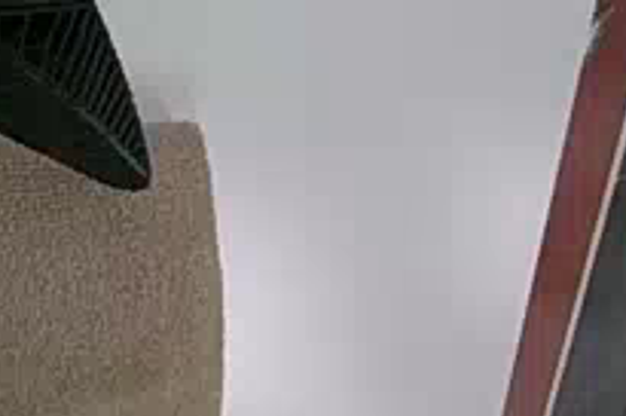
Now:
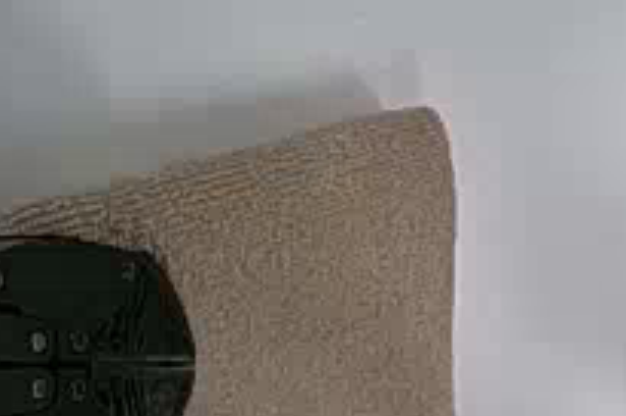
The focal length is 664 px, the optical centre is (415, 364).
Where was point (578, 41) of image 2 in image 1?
[369, 320]
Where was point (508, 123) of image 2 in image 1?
[310, 381]
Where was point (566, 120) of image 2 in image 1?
[360, 370]
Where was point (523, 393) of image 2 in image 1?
out of view
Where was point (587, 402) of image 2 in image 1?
out of view
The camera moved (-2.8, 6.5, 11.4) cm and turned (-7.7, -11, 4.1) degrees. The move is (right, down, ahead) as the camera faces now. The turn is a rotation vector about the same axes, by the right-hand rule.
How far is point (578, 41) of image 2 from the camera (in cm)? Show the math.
In image 1: (369, 320)
Lens distortion: small
Without the rotation = (369, 320) rotated by (7.7, 11, -4.1) degrees = (491, 227)
Parallax in y = 227 - 41 = 186 px
Pixels from centre = 227 - 364 = -137 px
Depth = (focal length * move down - pixels from centre * move ahead) / parallax = (664 * 6.5 - (-137) * 11.4) / 186 = (4316 - (-1561.8)) / 186 = 5877.8 / 186 = 31.6 cm
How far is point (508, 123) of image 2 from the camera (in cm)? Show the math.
In image 1: (310, 381)
Lens distortion: small
Without the rotation = (310, 381) rotated by (7.7, 11, -4.1) degrees = (437, 294)
Parallax in y = 294 - 123 = 171 px
Pixels from centre = 294 - 364 = -70 px
Depth = (focal length * move down - pixels from centre * move ahead) / parallax = (664 * 6.5 - (-70) * 11.4) / 171 = (4316 - (-798)) / 171 = 5114 / 171 = 29.9 cm
